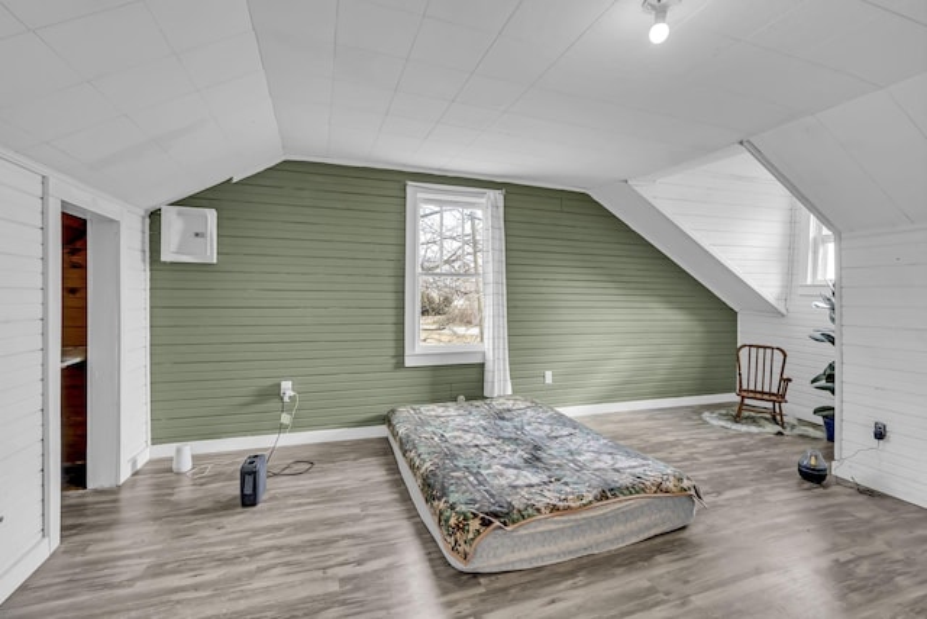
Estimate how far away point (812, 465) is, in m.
3.002
